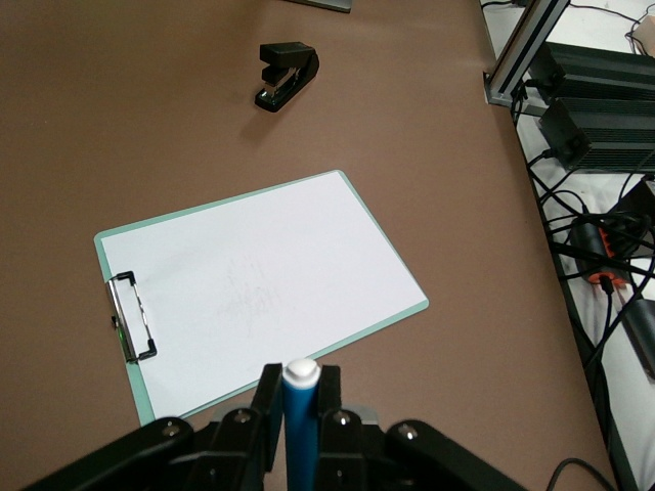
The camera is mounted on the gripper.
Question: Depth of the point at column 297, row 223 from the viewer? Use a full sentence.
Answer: The point at column 297, row 223 lies at roughly 19in from the camera.

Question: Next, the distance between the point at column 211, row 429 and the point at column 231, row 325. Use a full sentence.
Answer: distance from the point at column 211, row 429 to the point at column 231, row 325 is roughly 11in

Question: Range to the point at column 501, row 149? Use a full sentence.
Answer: The point at column 501, row 149 has a depth from the camera of 25in.

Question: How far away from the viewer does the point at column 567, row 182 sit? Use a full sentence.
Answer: Looking through the camera, the point at column 567, row 182 is about 25in away.

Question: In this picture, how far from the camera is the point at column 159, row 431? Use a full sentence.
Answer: The distance from the camera to the point at column 159, row 431 is 4in.

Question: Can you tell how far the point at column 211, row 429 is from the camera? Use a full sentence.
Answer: In camera coordinates, the point at column 211, row 429 has a depth of 5in.

